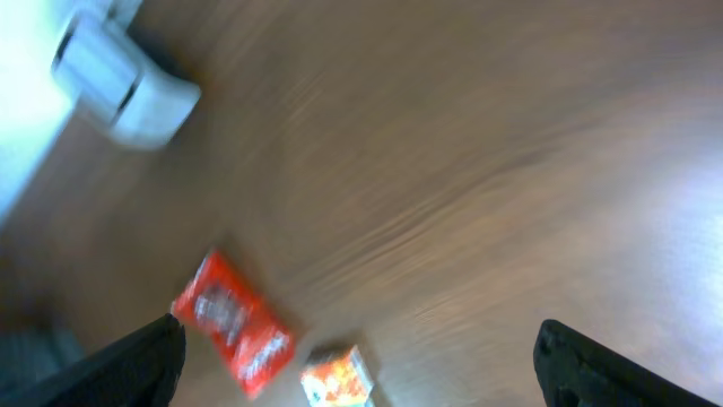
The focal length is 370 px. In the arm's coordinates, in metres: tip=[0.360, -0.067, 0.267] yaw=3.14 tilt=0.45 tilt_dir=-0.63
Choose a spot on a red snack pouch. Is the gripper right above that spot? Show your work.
Red snack pouch: at (217, 305)
Where the gripper would land: (465, 194)
Error right in the picture ≈ -0.289 m
Error up in the picture ≈ -0.154 m
Picture right, in the arm's axes = (cos(yaw), sin(yaw)) = (cos(3.14), sin(3.14)) = (-1.000, 0.002)
Picture up, in the arm's axes = (-sin(yaw), cos(yaw)) = (-0.002, -1.000)
Move = error right × picture right + error up × picture up = -0.289 × (-1.000, 0.002) + (-0.154) × (-0.002, -1.000) = (0.289, 0.153) m
Goal = tip + move = (0.360, -0.067) + (0.289, 0.153) = (0.649, 0.086) m
Length of the move = √(0.289² + 0.153²) = 0.327 m
Lined up (within 0.02 m)? 0.327 ≥ 0.02, so no
